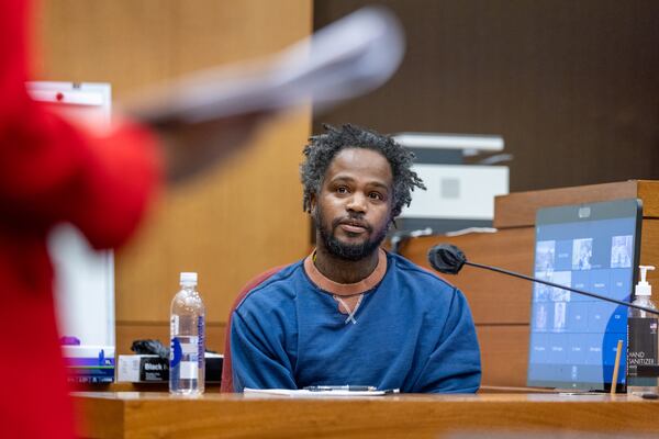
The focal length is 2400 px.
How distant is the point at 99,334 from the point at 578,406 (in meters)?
5.05

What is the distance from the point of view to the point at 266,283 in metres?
5.25

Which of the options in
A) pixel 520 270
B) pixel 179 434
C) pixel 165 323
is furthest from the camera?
pixel 165 323

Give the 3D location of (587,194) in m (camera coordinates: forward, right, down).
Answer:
(5.80, 0.62, -0.06)

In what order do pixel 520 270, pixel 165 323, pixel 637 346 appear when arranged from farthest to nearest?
pixel 165 323
pixel 520 270
pixel 637 346

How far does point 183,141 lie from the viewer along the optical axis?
1180 millimetres

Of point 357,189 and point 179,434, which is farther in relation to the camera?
point 357,189

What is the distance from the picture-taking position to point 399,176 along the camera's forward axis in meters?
5.49

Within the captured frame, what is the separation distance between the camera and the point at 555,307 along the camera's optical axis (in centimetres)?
587

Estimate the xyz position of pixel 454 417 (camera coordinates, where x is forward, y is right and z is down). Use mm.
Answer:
(3592, 186, 296)

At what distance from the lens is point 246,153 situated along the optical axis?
120 cm

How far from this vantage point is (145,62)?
9.86 metres

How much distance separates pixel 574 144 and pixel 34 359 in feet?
34.8

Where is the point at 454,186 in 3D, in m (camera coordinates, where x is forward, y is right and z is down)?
(9.12, 0.47, -0.13)

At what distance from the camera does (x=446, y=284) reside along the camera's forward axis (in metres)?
5.27

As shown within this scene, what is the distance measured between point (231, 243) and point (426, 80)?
1.93 meters

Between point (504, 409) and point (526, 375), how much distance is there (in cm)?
259

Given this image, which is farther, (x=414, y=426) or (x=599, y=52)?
(x=599, y=52)

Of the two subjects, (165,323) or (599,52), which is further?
(599,52)

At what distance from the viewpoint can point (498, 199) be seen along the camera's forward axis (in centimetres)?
659

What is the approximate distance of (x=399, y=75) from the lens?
11.3m

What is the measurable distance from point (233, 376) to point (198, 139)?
385cm

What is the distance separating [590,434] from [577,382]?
176 centimetres
